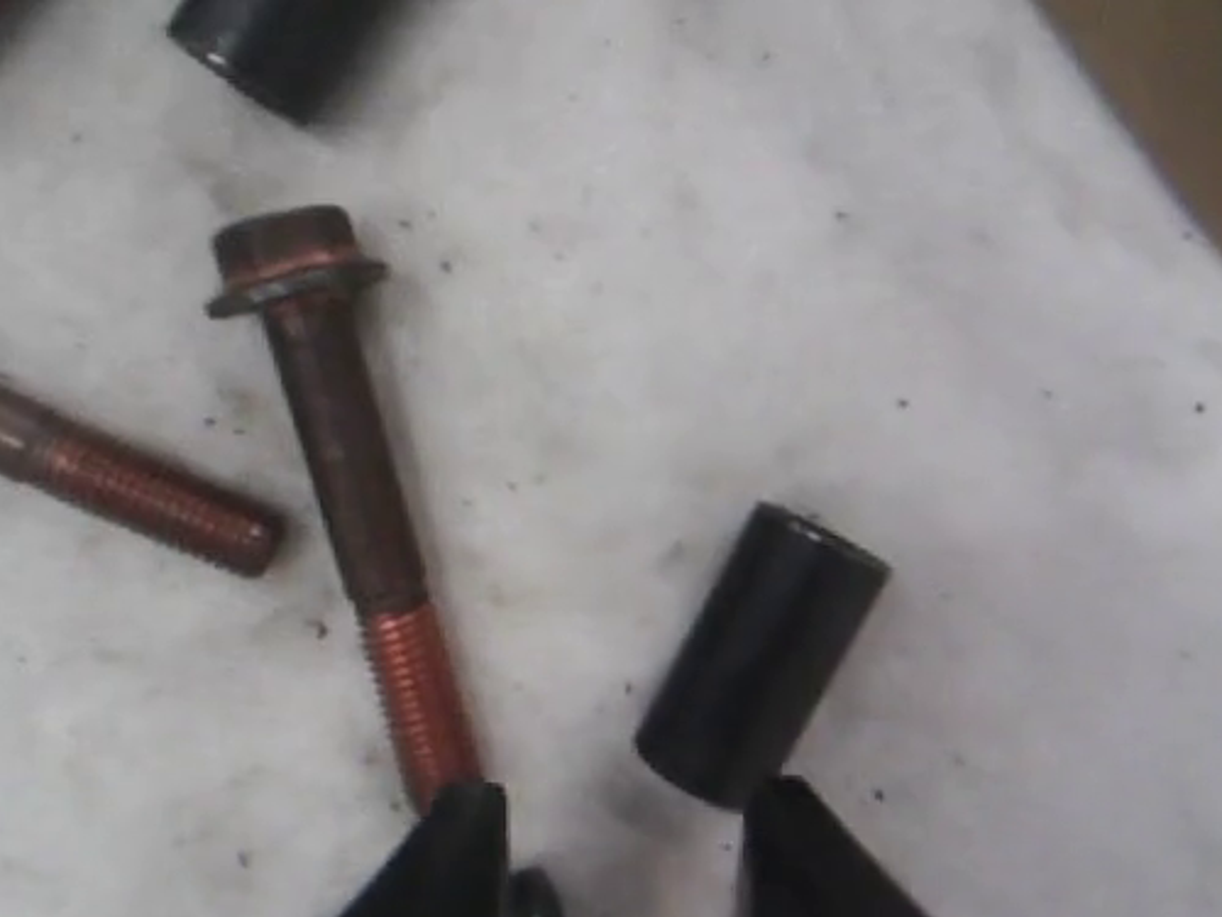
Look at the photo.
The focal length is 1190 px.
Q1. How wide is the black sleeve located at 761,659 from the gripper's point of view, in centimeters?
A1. It's about 1.7 centimeters across.

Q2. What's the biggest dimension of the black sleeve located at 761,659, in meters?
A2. Roughly 0.034 meters at its longest.

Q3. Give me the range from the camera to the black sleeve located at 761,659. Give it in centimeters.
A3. I'd say 13.7 centimeters.

